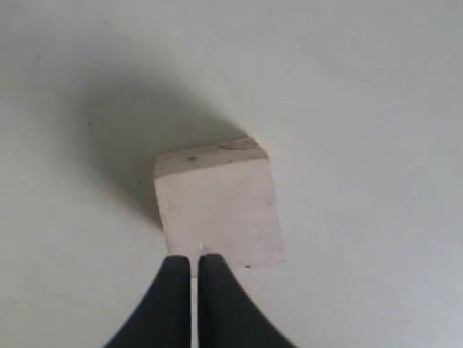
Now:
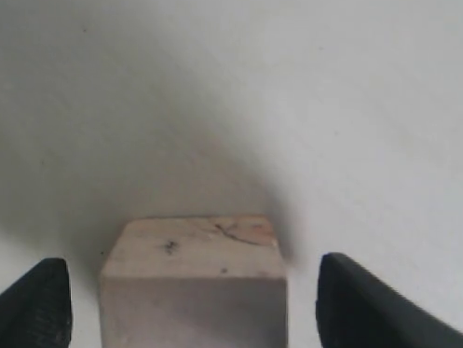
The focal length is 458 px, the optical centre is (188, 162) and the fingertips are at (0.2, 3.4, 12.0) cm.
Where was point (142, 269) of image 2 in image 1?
[177, 169]
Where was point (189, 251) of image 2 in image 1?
[205, 158]
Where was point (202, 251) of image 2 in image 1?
[213, 157]
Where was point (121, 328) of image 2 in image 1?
[172, 205]
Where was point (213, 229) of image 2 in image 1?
[217, 148]
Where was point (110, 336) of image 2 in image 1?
[165, 212]
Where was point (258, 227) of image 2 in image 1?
[245, 141]
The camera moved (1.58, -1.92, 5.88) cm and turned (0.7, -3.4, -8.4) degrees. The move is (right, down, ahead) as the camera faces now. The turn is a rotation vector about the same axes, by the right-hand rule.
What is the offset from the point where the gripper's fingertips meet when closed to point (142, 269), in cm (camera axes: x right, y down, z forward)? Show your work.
Match in image 1: (177, 169)
Lens distortion: small
Without the rotation = (177, 169) rotated by (-0.7, 3.4, 8.4) degrees = (203, 175)
Shift in y = 175 - 269 = -94 px
Pixels from centre = 175 - 162 = 13 px
Depth = (focal length * move down - pixels from centre * move ahead) / shift = (458 * (-1.92) - 13 * 5.88) / (-94) = (-879.36 - 76.44) / (-94) = -955.8 / (-94) = 10.2 cm
Right of the camera = (x - centre x) * depth / focal length = (142 - 188) * 10.2 / 458 = -1.0 cm
Down from the camera = (y - centre y) * depth / focal length = (269 - 162) * 10.2 / 458 = 2.4 cm
From the fingertips = (right, down, depth) - fingertips = (-1.0, 2.4, 10.2) - (0.2, 3.4, 12.0) = (-1.2, -1.0, -1.8) cm
Between the fingers? maybe
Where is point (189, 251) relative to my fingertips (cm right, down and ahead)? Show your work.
Match in image 1: (205, 158)
Lens distortion: small
Without the rotation = (205, 158) rotated by (-0.7, 3.4, 8.4) degrees = (232, 168)
Shift in y = 168 - 251 = -83 px
Pixels from centre = 168 - 162 = 6 px
Depth = (focal length * move down - pixels from centre * move ahead) / shift = (458 * (-1.92) - 6 * 5.88) / (-83) = (-879.36 - 35.28) / (-83) = -914.64 / (-83) = 11.0 cm
Right of the camera = (x - centre x) * depth / focal length = (189 - 188) * 11.0 / 458 = 0.0 cm
Down from the camera = (y - centre y) * depth / focal length = (251 - 162) * 11.0 / 458 = 2.1 cm
From the fingertips = (right, down, depth) - fingertips = (0.0, 2.1, 11.0) - (0.2, 3.4, 12.0) = (-0.2, -1.3, -1.0) cm
Between the fingers? maybe
